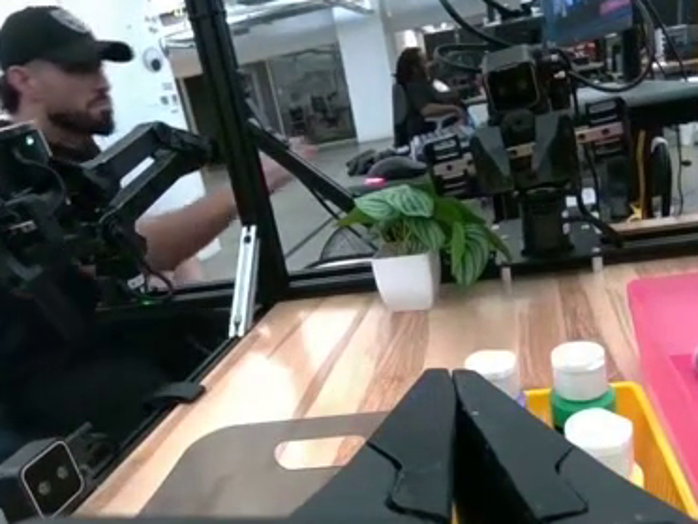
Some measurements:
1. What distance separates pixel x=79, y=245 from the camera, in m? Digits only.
0.870
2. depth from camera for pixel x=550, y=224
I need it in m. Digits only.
0.718
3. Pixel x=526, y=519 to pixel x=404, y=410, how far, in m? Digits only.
0.028
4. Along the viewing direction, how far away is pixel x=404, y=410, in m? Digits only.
0.085
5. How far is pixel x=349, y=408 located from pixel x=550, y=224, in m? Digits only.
0.358
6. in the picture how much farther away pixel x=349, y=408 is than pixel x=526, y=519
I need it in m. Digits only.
0.453
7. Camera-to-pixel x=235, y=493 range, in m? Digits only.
0.357
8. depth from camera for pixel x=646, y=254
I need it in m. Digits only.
0.705
